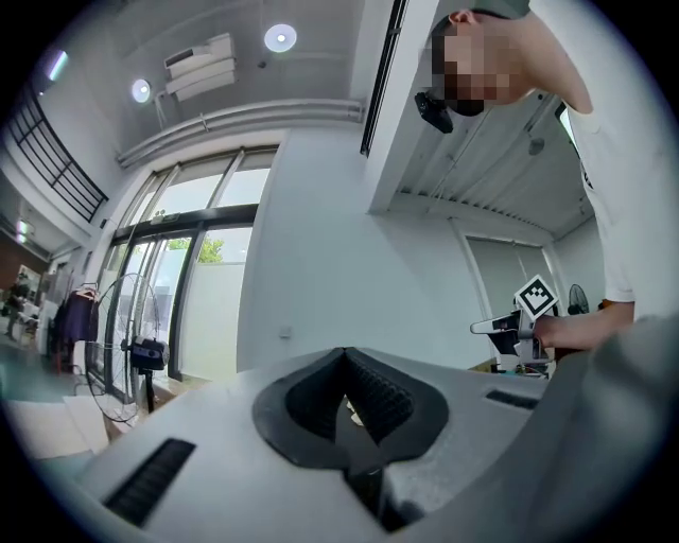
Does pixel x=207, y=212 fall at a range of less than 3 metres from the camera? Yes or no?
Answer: Yes
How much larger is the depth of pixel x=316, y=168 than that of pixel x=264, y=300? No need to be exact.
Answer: Approx. 0.7 metres
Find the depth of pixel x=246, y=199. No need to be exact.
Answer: Approx. 2.0 metres
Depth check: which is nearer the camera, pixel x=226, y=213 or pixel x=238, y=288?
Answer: Pixel x=238, y=288
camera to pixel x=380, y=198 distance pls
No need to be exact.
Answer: Approx. 1.5 metres
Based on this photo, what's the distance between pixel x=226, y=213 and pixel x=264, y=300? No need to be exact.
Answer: Approx. 1.4 metres
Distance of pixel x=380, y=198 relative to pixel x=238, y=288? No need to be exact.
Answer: Approx. 1.7 metres
